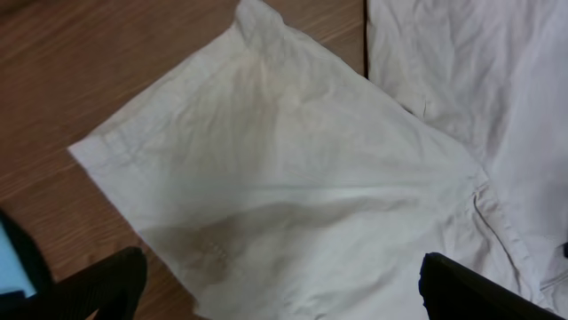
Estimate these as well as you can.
my fingertips and the cloth at (290, 190): how far apart?
=> The Euclidean distance from the gripper fingertips to the cloth at (290, 190) is 21.8 centimeters.
